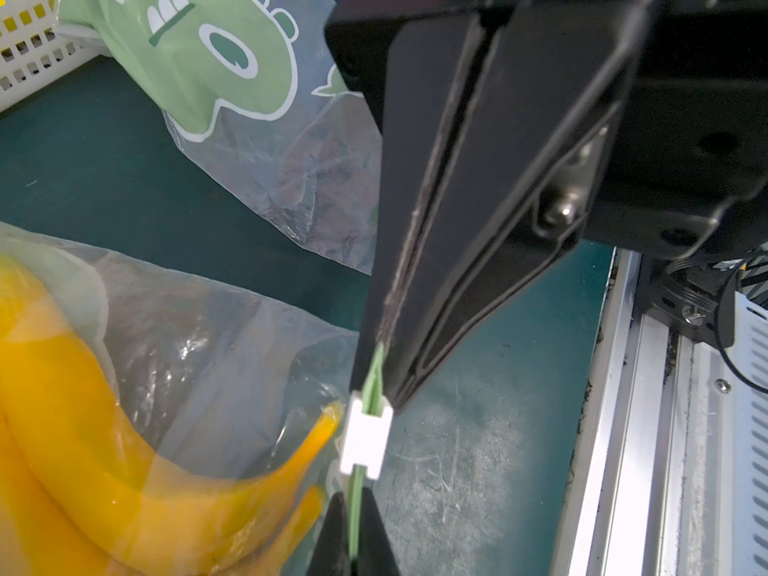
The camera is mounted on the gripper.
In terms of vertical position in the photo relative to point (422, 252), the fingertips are further down.
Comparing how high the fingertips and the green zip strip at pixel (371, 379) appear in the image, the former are lower.
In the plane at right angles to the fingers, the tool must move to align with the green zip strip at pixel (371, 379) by 0.004 m right and 0.038 m up.
